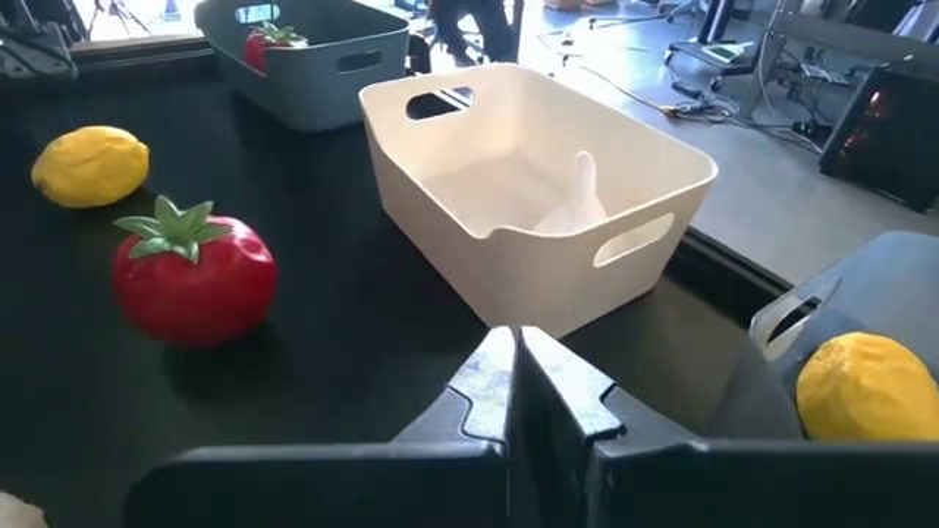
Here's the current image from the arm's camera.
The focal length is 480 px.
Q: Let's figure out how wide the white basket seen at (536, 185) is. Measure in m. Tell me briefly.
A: Close to 0.201 meters.
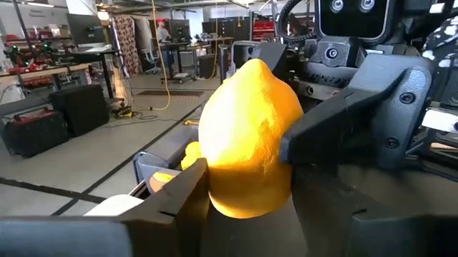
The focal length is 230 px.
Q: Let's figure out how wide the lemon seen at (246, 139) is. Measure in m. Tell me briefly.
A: Close to 0.038 meters.
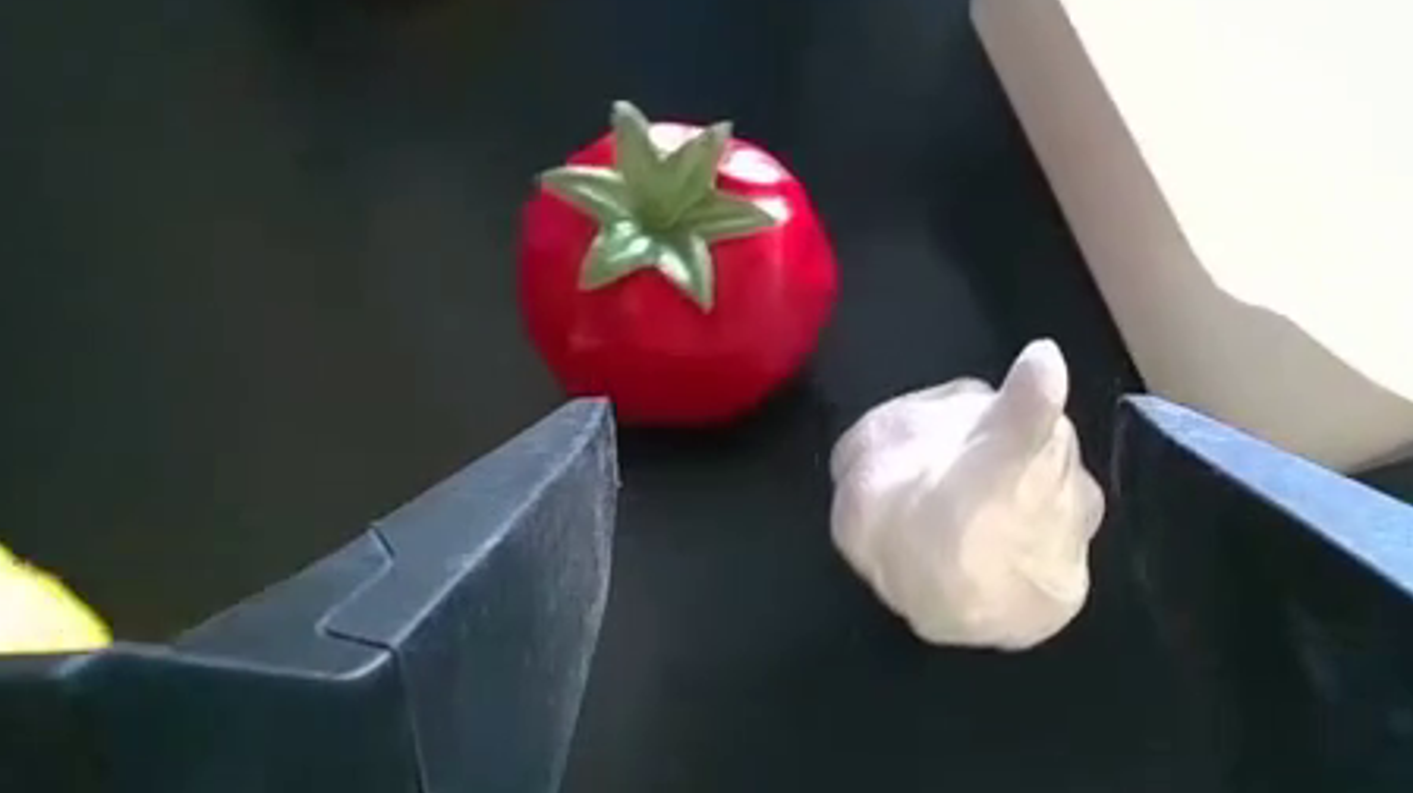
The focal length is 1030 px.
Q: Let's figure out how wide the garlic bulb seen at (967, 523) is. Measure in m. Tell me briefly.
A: Close to 0.052 meters.
